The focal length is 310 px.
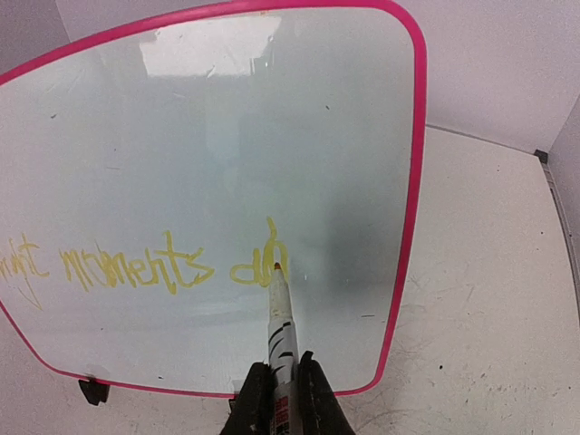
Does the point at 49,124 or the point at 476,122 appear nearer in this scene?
the point at 49,124

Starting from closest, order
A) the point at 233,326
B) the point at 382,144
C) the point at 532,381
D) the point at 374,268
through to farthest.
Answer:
the point at 382,144 → the point at 374,268 → the point at 233,326 → the point at 532,381

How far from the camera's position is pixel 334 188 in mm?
163

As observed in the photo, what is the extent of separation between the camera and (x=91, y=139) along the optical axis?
0.146 metres

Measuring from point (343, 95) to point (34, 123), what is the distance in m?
0.176

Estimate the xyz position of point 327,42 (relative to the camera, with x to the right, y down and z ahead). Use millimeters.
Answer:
(20, -81, 128)

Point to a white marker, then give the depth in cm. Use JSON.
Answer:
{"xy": [282, 331], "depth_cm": 10.4}

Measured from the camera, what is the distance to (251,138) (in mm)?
150

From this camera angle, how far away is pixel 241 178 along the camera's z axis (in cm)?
16.0

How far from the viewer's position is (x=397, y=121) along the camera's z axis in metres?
0.146

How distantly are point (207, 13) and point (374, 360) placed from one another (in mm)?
261

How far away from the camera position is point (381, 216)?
171mm

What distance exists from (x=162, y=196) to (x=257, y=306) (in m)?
0.094

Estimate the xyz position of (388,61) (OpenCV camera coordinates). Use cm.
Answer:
(5.0, -7.6, 13.1)

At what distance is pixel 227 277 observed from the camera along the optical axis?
189mm

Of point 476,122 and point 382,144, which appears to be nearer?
point 382,144

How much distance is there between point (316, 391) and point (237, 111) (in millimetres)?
124

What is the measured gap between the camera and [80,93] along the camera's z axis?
133mm
